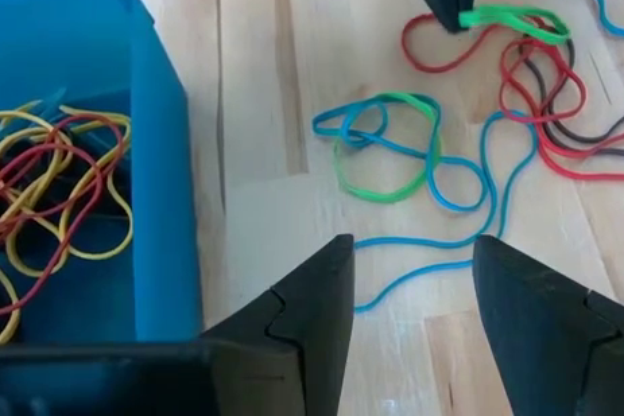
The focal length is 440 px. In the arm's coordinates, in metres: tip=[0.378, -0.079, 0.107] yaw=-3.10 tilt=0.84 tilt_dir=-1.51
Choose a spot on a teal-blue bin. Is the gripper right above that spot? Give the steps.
Teal-blue bin: at (46, 39)
Spot straight below the gripper: (404, 322)
Offset right in the picture ≈ -0.168 m
Offset up in the picture ≈ 0.121 m
Picture right, in the arm's axes = (cos(yaw), sin(yaw)) = (cos(-3.10), sin(-3.10)) = (-0.999, -0.042)
Picture up, in the arm's axes = (-sin(yaw), cos(yaw)) = (0.042, -0.999)
Move = offset right × picture right + offset up × picture up = -0.168 × (-0.999, -0.042) + 0.121 × (0.042, -0.999) = (0.173, -0.114) m
Target = tip + move = (0.378, -0.079) + (0.173, -0.114) = (0.551, -0.193) m
Distance to move = √(0.173² + (-0.114)²) = 0.207 m
Lined up (within 0.02 m)? 0.207 ≥ 0.02, so no
